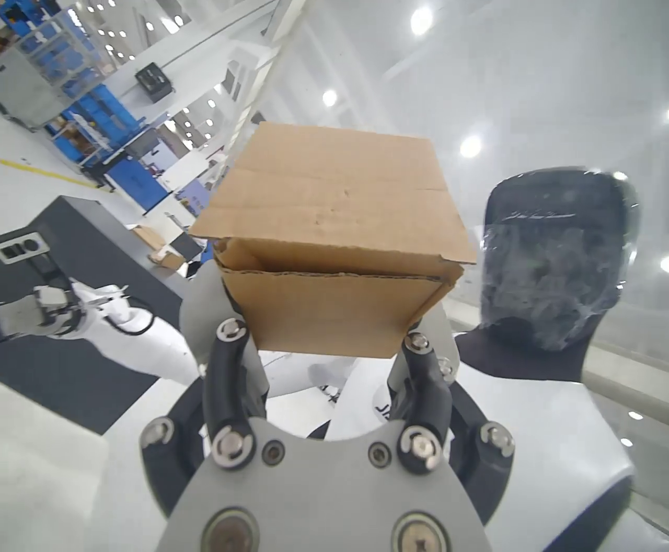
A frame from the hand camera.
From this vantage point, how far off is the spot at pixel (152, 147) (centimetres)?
roughly 647.7 centimetres

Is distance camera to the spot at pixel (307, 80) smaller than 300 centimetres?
no

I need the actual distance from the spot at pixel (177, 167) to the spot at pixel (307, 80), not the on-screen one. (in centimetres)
roughly 499.9 centimetres

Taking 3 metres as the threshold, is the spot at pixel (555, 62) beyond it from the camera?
yes

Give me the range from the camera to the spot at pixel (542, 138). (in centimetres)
roughly 482.9 centimetres

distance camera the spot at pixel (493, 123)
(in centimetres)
roughly 537.8 centimetres

